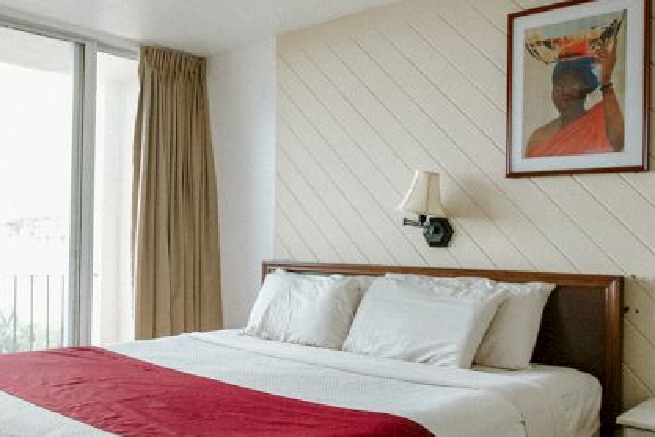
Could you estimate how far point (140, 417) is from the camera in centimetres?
191

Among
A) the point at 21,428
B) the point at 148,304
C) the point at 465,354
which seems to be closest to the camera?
the point at 21,428

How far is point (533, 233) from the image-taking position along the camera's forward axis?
3.18 m

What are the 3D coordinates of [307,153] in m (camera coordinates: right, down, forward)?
(-0.13, -0.40, 4.12)

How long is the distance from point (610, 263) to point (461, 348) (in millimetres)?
755

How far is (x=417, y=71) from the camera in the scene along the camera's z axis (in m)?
3.60

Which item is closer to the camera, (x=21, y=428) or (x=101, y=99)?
(x=21, y=428)

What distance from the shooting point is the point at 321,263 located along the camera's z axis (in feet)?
12.9

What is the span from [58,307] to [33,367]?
5.61ft

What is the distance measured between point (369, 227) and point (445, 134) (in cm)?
68

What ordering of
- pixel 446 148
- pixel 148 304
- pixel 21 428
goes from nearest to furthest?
pixel 21 428, pixel 446 148, pixel 148 304

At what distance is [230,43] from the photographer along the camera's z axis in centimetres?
445

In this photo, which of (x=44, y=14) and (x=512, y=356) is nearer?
(x=512, y=356)

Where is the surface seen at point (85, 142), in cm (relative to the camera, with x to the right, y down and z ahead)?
(-151, -48, 414)

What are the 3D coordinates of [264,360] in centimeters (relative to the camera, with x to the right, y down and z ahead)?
(-27, 60, 287)

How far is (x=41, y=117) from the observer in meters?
4.03

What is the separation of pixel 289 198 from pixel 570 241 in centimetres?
175

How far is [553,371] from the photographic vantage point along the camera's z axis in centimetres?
279

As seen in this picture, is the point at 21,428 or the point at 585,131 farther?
the point at 585,131

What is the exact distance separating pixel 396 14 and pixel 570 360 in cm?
197

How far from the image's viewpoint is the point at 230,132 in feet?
15.2

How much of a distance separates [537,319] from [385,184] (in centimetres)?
116

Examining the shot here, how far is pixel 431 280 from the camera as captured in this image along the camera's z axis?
10.7 ft
